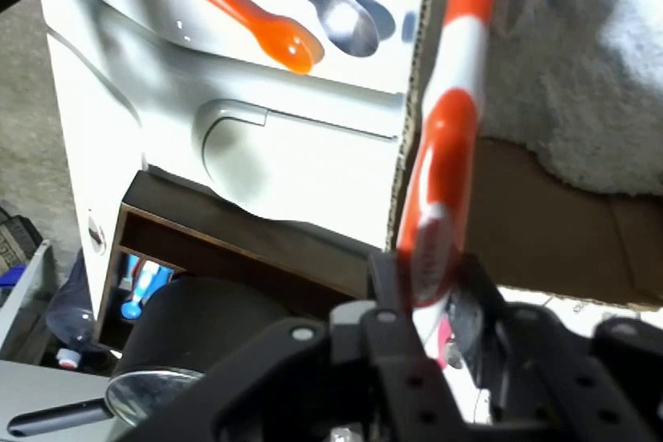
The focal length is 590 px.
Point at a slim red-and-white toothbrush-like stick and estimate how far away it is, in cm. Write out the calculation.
Pixel: (448, 145)
Opposite edges: (425, 112), (480, 120)
Size in the image = sqrt((480 - 425)^2 + (120 - 112)^2) = 56 px
Actual size ≈ 1.3 cm
Depth = focal length * actual size / size in the image = 590 * 1.3 / 56 = 13.7 cm
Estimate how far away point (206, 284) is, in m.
0.613
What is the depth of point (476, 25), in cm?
14.0
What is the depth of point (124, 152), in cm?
63.9
